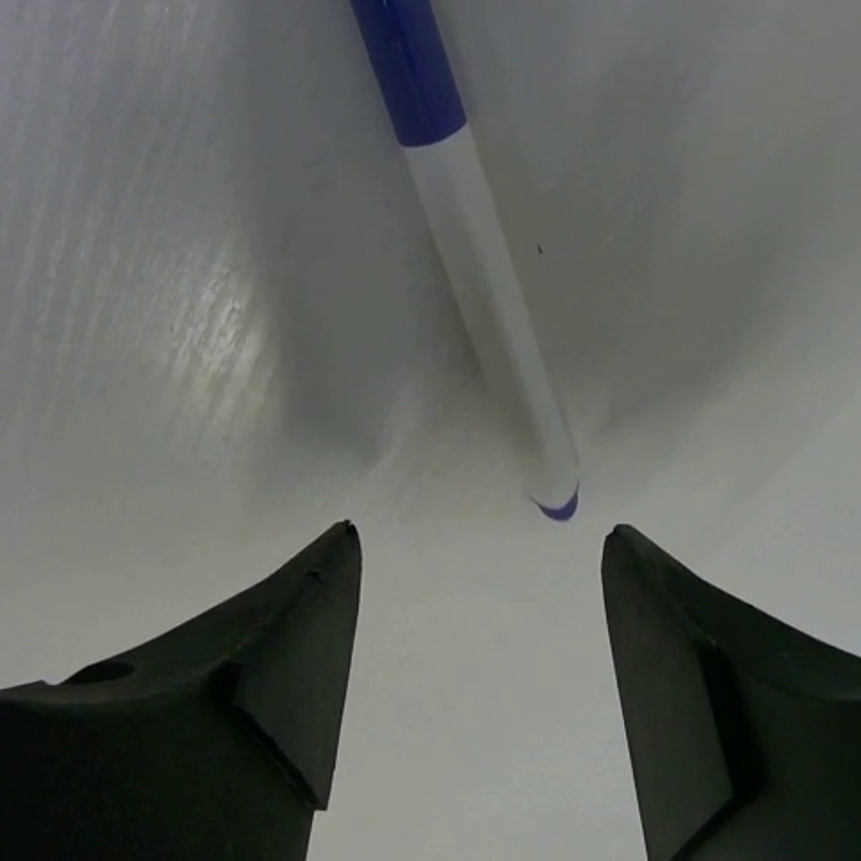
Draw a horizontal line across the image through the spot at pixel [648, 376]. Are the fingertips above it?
No.

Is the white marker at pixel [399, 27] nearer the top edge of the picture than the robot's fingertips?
Yes.

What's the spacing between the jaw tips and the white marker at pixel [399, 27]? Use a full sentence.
From the fingertips, the distance to the white marker at pixel [399, 27] comes to 3.8 inches.

